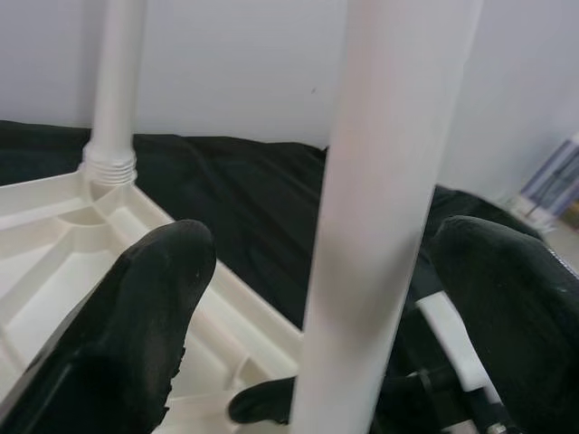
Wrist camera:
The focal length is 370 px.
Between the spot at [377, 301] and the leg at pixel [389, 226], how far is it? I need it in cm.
2.2 cm.
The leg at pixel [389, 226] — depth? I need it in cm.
9.6 cm.
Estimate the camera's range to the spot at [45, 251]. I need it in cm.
32.2 cm.
